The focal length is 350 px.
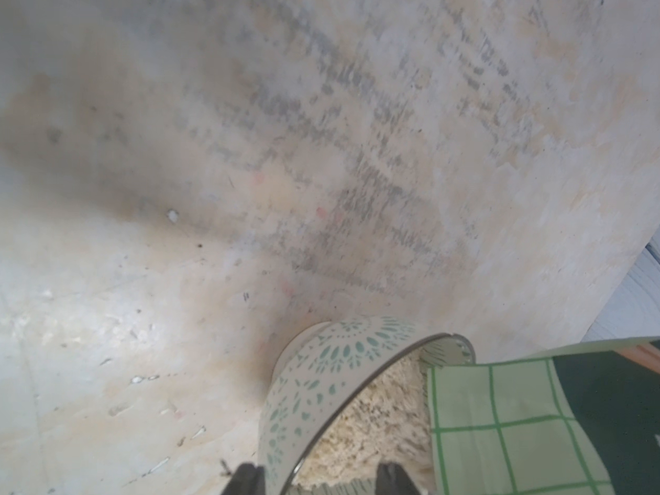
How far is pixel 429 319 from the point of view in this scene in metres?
0.256

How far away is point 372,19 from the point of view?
13.3cm

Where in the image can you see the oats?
(372, 420)

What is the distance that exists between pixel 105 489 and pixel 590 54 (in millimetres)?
346

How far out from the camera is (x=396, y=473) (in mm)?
85

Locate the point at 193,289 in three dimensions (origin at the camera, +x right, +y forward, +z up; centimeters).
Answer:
(-5.2, 13.0, -1.5)

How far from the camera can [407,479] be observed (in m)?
0.082

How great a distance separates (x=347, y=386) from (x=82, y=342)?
0.093m

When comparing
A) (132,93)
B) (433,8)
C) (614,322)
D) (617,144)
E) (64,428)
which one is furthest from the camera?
(614,322)

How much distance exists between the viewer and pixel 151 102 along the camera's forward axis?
0.099 m

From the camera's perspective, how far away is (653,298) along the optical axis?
0.582 meters

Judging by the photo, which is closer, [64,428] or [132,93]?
[132,93]

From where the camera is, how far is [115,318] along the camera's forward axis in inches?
4.58

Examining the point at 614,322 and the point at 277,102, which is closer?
the point at 277,102

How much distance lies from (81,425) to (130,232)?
0.247ft

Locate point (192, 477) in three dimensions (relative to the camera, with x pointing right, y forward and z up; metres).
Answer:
(-0.072, 0.172, -0.112)

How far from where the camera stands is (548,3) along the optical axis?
0.190 metres
